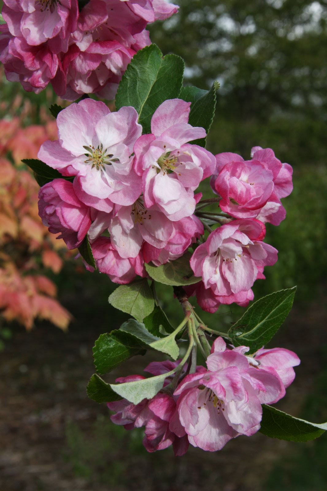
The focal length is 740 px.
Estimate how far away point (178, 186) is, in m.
0.290
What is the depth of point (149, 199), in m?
0.282
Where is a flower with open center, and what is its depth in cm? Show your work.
Location: (172, 160)
Edges: (172, 99), (172, 219)
Size in the image = 219 − 99 = 120 px
Physical size ≈ 4.7 cm
Depth = focal length × physical size ÷ size in the image = 740 × 4.7 ÷ 120 = 29.0 cm
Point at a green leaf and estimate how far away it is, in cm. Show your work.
Location: (149, 82)
Edges: (135, 108), (166, 55)
Size in the image = √((166 − 135)² + (108 − 55)²) = 61 px
Physical size ≈ 2.6 cm
Depth = focal length × physical size ÷ size in the image = 740 × 2.6 ÷ 61 = 31.5 cm
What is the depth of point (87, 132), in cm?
29.6
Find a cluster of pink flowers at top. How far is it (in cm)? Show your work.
Location: (155, 199)
Edges: (44, 144), (275, 260)
Size in the image = √((275 − 44)² + (260 − 144)²) = 258 px
Physical size ≈ 10.2 cm
Depth = focal length × physical size ÷ size in the image = 740 × 10.2 ÷ 258 = 29.3 cm
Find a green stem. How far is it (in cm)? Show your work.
Location: (182, 362)
Edges: (170, 392), (189, 320)
Size in the image = √((189 − 170)² + (392 − 320)²) = 74 px
Physical size ≈ 3.1 cm
Depth = focal length × physical size ÷ size in the image = 740 × 3.1 ÷ 74 = 31.0 cm
